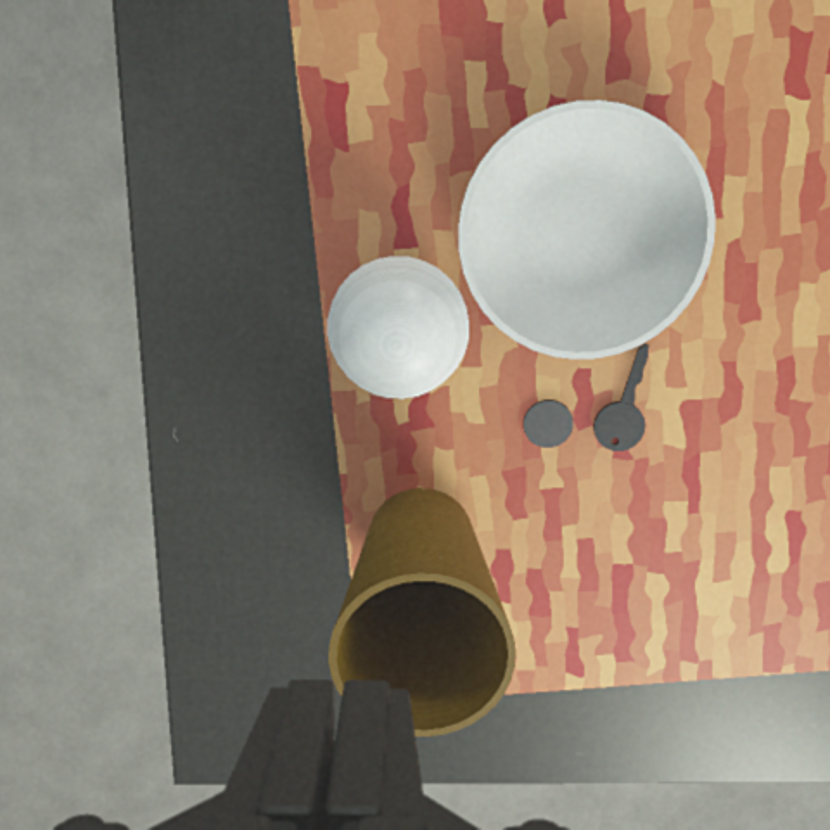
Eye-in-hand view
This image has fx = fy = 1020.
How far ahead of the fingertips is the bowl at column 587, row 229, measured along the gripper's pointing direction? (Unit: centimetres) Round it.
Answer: 33 cm
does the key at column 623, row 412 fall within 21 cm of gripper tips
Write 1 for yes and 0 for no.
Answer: 0
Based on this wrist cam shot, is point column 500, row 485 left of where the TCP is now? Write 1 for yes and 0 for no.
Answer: 0
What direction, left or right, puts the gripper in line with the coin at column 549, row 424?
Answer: Right
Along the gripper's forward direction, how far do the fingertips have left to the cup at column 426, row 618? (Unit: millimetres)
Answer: 310 mm
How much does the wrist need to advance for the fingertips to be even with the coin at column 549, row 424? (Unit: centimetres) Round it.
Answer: 34 cm
